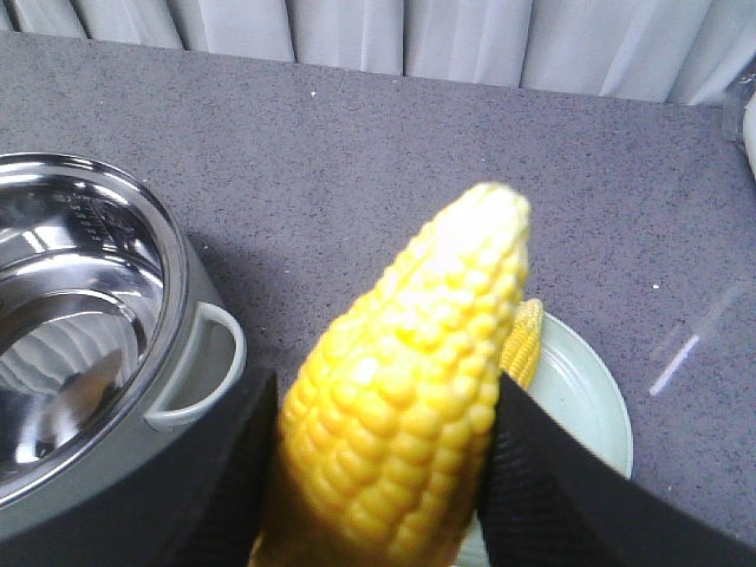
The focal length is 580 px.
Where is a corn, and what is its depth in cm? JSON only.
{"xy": [386, 416], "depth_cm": 9.4}
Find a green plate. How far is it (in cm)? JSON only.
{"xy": [573, 386], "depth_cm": 42.6}
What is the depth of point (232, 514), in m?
0.07
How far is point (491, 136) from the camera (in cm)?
59.4
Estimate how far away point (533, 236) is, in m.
0.52
